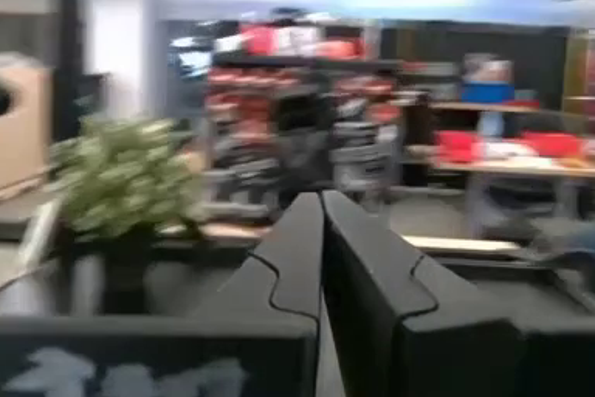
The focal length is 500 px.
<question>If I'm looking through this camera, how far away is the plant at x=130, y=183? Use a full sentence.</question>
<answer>The plant at x=130, y=183 lies at roughly 562 mm from the camera.</answer>
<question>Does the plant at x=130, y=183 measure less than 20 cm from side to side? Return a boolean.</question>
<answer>True</answer>
